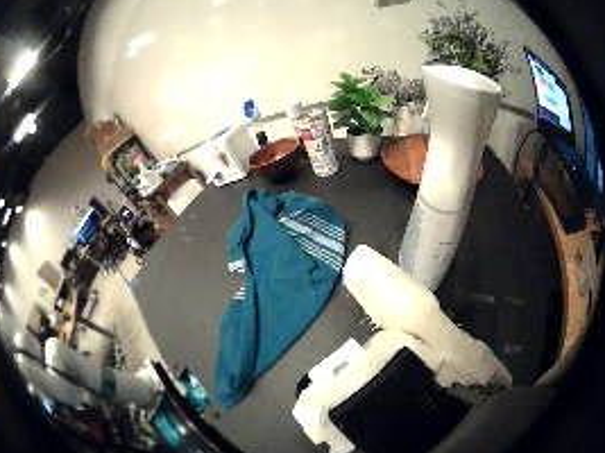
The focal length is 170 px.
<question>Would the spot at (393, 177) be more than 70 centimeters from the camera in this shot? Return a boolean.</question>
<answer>false</answer>
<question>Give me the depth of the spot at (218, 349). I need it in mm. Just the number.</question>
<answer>236</answer>
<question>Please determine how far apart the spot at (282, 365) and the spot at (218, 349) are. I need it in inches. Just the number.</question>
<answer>4.6</answer>
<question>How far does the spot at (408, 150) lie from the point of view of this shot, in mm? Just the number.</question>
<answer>382</answer>
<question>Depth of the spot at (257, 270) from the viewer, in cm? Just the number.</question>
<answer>31.3</answer>
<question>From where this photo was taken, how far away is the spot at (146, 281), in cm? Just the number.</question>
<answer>43.1</answer>
